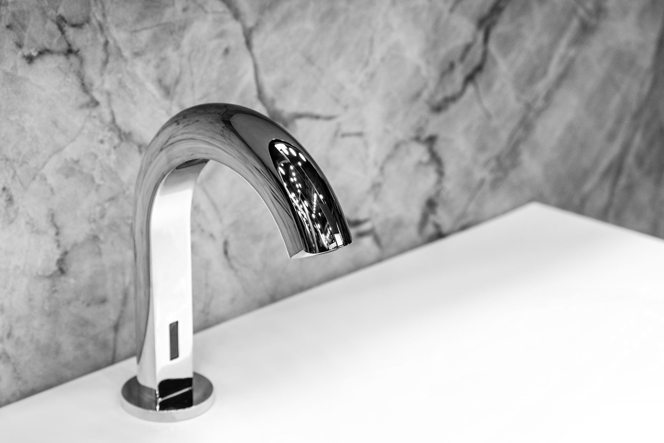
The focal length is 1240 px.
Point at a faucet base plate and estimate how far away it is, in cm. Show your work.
Location: (170, 415)
Opposite edges: (120, 403), (214, 399)
Span in the image = √((214 - 120)² + (403 - 399)²) = 94 px
Actual span ≈ 5.4 cm
Distance = focal length · actual span / span in the image = 1240 · 5.4 / 94 = 71.2 cm
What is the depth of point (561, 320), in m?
0.846
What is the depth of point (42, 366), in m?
0.729
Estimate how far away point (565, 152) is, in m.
1.052
